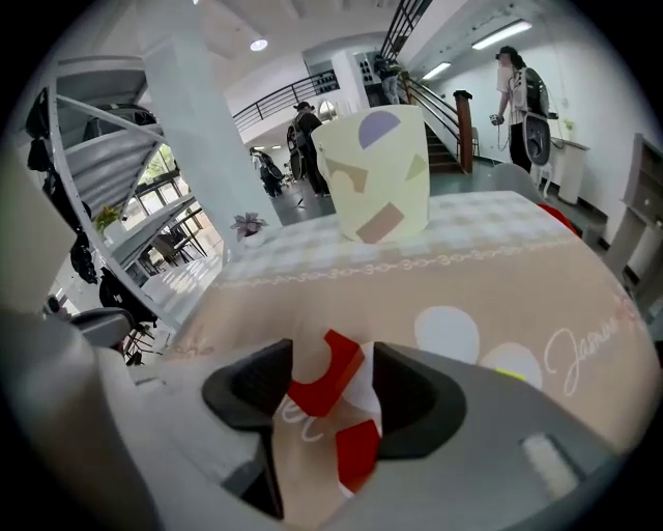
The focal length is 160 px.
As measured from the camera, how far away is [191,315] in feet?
0.803

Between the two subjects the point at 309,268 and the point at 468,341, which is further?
the point at 309,268

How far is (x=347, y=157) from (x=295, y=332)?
0.221 m

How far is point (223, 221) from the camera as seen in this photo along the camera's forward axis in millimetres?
619

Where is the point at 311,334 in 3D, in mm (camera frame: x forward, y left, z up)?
(159, 24, -75)

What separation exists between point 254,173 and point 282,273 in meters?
0.703

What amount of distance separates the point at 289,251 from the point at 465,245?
1.020ft

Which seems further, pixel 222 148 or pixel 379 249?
pixel 222 148

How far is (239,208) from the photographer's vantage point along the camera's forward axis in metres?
0.588

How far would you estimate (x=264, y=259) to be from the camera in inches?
12.67

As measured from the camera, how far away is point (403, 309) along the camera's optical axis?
0.491 ft

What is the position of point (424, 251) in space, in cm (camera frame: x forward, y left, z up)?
(20.3, -12.8, 2.0)

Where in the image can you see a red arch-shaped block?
[323, 381]

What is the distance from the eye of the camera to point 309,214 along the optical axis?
2048 mm

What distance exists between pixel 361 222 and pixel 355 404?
0.224 metres

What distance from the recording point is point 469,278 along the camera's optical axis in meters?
0.147

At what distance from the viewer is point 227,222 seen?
0.622m

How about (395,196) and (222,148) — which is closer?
(395,196)
